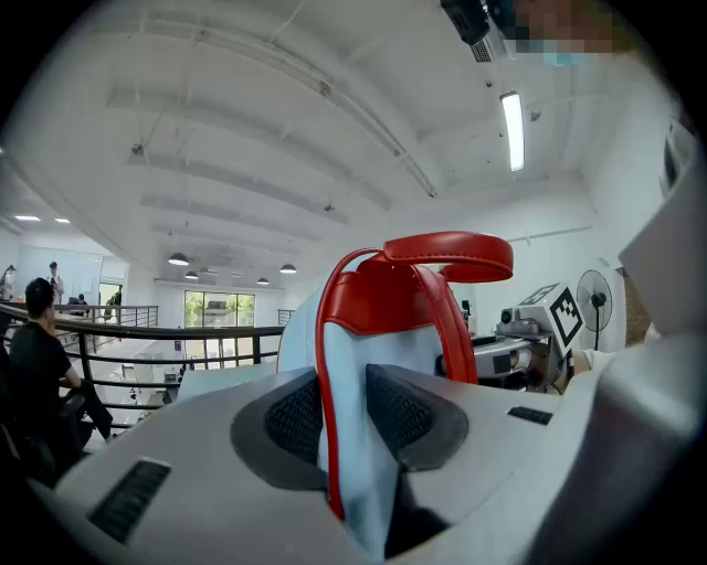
> The spot at <430, 202> — depth? Measure in m. Just the number.
3.66
> Which is closest to the camera between the spot at <294, 241> and the spot at <242, 316>?
spot at <294, 241>
> Tell me how far into the scene the spot at <287, 190> sits, measured from the camera. Measure in m. Just the number.
3.79
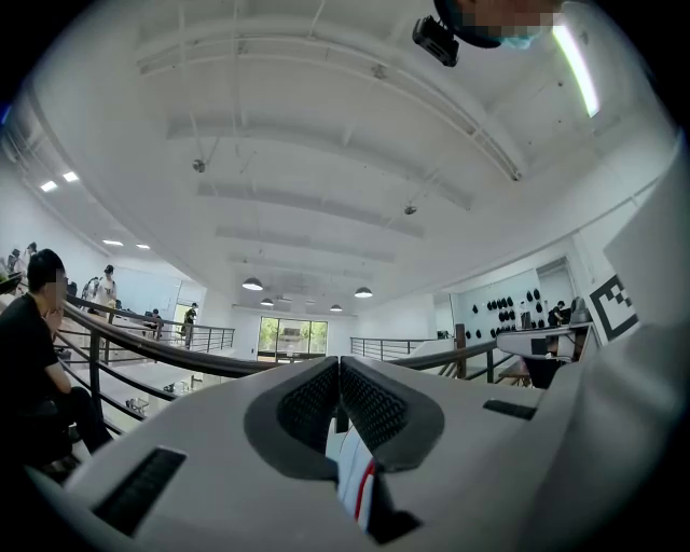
> The spot at <341, 321> — depth? Measure in m. Just the number.
9.19
> Which is closest to the camera between the spot at <262, 243> and the spot at <233, 349>?
spot at <262, 243>
> Tell me how far into the scene the spot at <452, 191> sits, measured from the camera. Measure in m. Just the number.
2.97
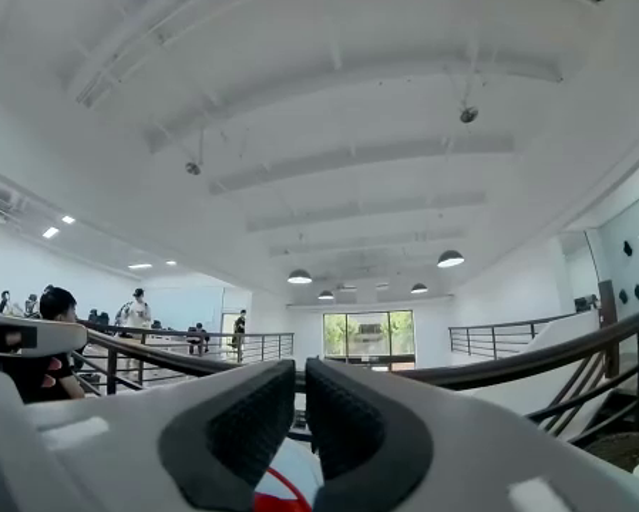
> The spot at <399, 177> — depth? Measure in m. Just the number.
4.15
> Which is closest to the camera between the spot at <474, 211> and the spot at <255, 157>?
spot at <255, 157>
> Tell me how far into the scene the spot at <427, 182> sits, measured from the camera. Measure in m. Just the number.
4.28
